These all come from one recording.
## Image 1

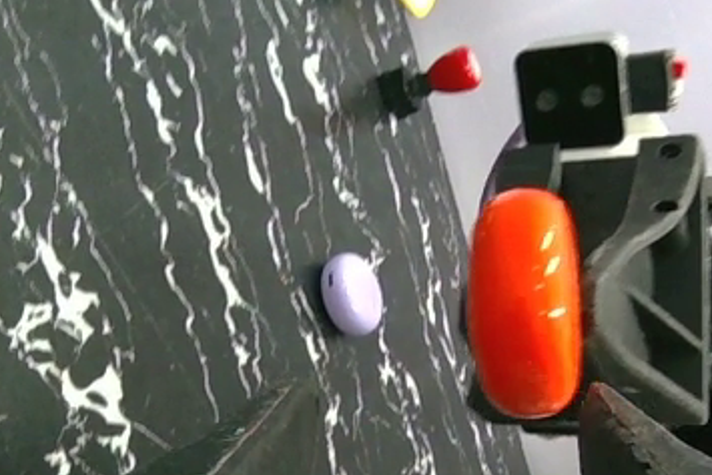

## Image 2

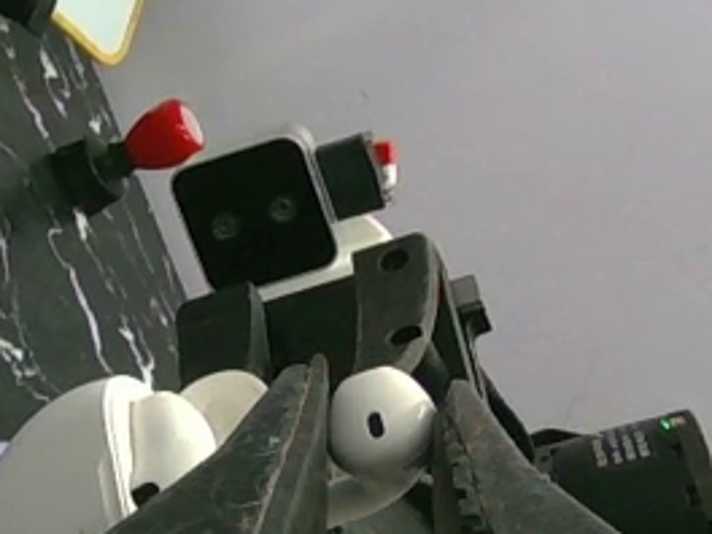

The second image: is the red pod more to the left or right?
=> Left
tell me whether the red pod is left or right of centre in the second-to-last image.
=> Right
